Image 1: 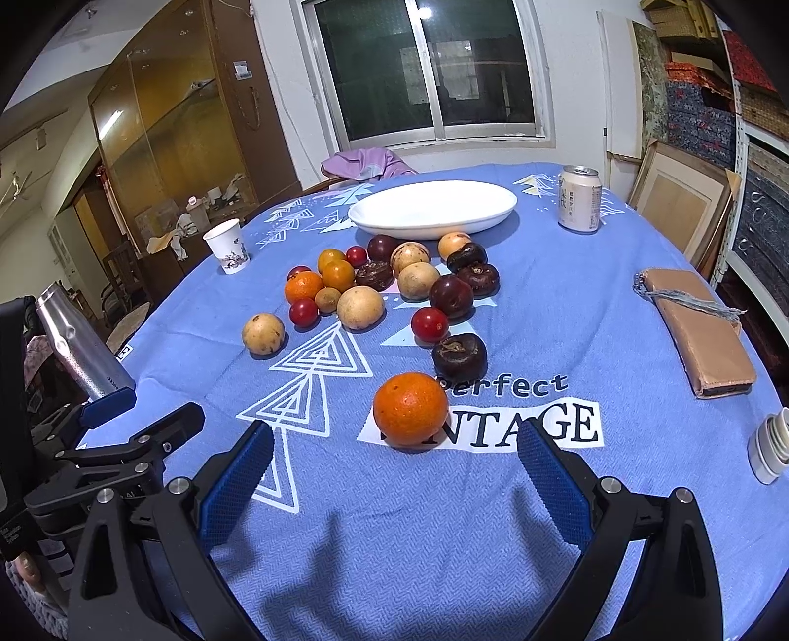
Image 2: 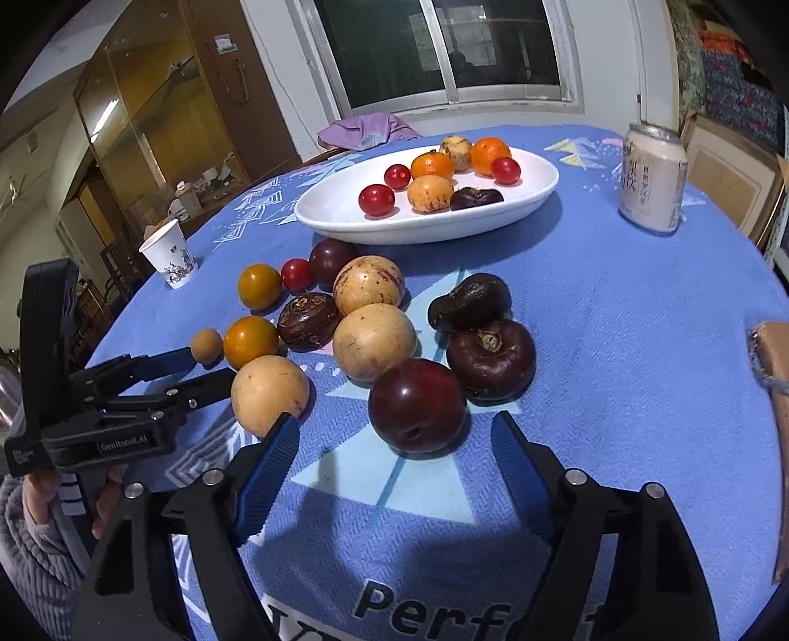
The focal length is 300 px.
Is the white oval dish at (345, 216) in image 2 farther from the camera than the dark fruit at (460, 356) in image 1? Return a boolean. true
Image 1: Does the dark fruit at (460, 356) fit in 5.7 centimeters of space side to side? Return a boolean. true
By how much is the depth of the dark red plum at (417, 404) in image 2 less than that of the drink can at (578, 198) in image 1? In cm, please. 21.5 centimeters
